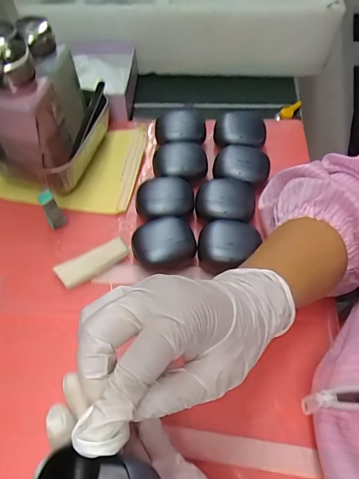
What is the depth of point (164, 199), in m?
0.359
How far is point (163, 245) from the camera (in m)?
0.329
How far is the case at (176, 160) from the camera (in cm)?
39.4
